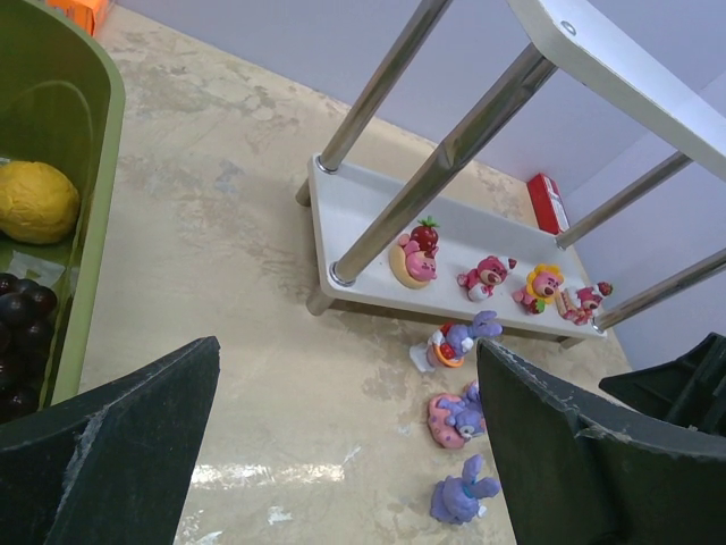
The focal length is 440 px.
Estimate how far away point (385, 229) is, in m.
0.392
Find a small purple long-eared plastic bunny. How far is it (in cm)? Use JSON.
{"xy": [457, 494], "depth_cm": 41.0}
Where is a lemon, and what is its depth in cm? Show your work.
Position in the image: (39, 199)
Edges: (40, 162), (40, 243)
Apparent size = 243 − 162 = 81 px
Physical size ≈ 6.1 cm
Depth = focal length × physical size / apparent size = 440 × 6.1 / 81 = 33.1 cm
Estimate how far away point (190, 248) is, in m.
0.450
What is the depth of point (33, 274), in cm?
33.8
